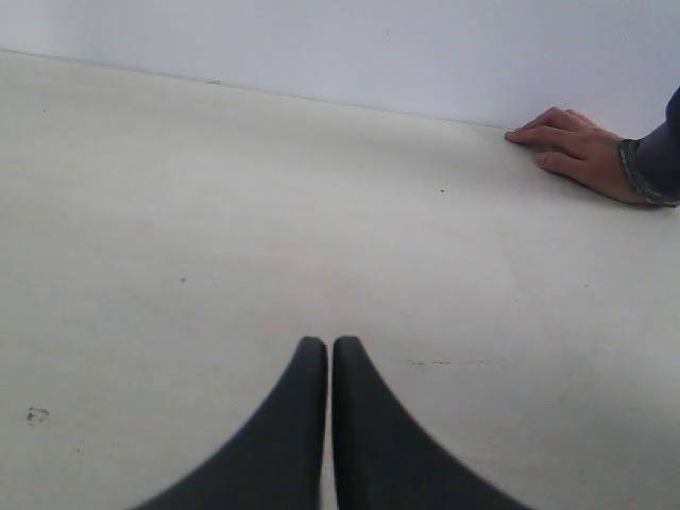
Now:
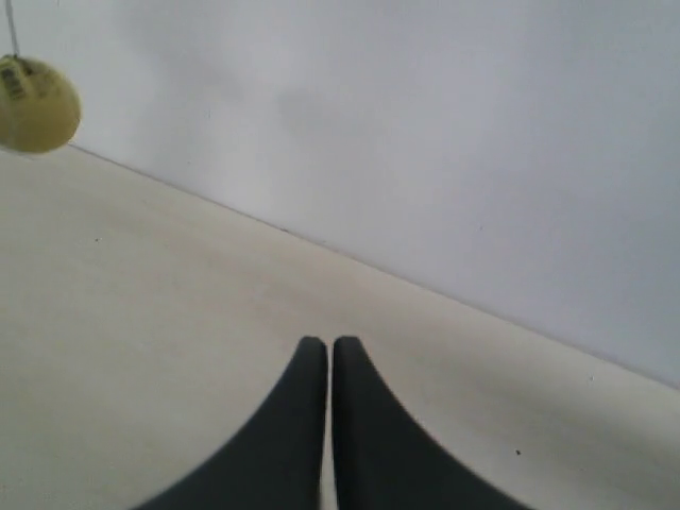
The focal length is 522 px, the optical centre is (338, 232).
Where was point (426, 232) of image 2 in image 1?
[342, 50]
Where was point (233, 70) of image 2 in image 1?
out of view
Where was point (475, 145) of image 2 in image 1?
out of view
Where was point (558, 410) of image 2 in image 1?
[476, 166]
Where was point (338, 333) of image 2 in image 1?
[283, 145]
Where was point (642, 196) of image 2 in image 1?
out of view
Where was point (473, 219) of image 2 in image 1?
[380, 25]
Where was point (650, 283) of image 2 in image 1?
[535, 46]
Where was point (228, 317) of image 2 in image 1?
[182, 148]
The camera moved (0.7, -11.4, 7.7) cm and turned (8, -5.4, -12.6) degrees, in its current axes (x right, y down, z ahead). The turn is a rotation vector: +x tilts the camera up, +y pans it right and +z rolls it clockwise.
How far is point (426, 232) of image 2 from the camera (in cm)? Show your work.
In image 1: (342, 50)
Lens distortion: small
With the camera's turn undone = (342, 50) rotated by (-8, 5.4, 12.6) degrees = (421, 137)
Shift in y = 137 - 232 = -95 px
Pixels from centre = 137 - 232 = -95 px
Depth = (focal length * move down - pixels from centre * move ahead) / shift = (522 * (-11.4) - (-95) * 7.7) / (-95) = (-5950.8 - (-731.5)) / (-95) = -5219.3 / (-95) = 54.9 cm
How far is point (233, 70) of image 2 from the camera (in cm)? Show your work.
In image 1: out of view, so can't triangulate
Estimated depth: about 55.2 cm
